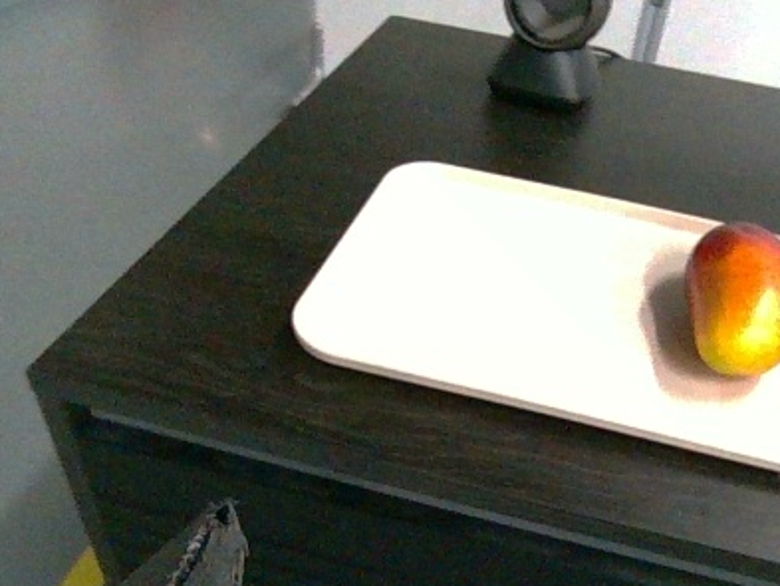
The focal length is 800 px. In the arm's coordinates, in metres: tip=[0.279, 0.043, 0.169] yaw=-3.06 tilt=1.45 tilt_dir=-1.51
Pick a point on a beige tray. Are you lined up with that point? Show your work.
Beige tray: pixel (491, 289)
Where the gripper would land if it went straight down: below the picture
Gap right in the picture ~ 0.021 m
Gap up in the picture ~ 0.340 m
Picture right, in the arm's axes = (cos(yaw), sin(yaw)) = (cos(-3.06), sin(-3.06)) = (-0.997, -0.082)
Picture up, in the arm's axes = (-sin(yaw), cos(yaw)) = (0.082, -0.997)
Move = gap right * picture right + gap up * picture up = 0.021 * (-0.997, -0.082) + 0.340 * (0.082, -0.997) = (0.007, -0.341) m
New position = tip + move = (0.279, 0.043) + (0.007, -0.341) = (0.286, -0.298) m
Distance to move = sqrt(0.007**2 + (-0.341)**2) = 0.341 m
Lined up (within 0.02 m)? 0.341 >= 0.02, so no
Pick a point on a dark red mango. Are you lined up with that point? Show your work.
Dark red mango: pixel (743, 298)
Where the gripper would land if it went straight down: below the picture
Gap right in the picture ~ 0.149 m
Gap up in the picture ~ 0.283 m
Picture right, in the arm's axes = (cos(yaw), sin(yaw)) = (cos(-3.06), sin(-3.06)) = (-0.997, -0.082)
Picture up, in the arm's axes = (-sin(yaw), cos(yaw)) = (0.082, -0.997)
Move = gap right * picture right + gap up * picture up = 0.149 * (-0.997, -0.082) + 0.283 * (0.082, -0.997) = (-0.125, -0.294) m
New position = tip + move = (0.279, 0.043) + (-0.125, -0.294) = (0.154, -0.251) m
Distance to move = sqrt((-0.125)**2 + (-0.294)**2) = 0.319 m
Lined up (within 0.02 m)? 0.319 >= 0.02, so no
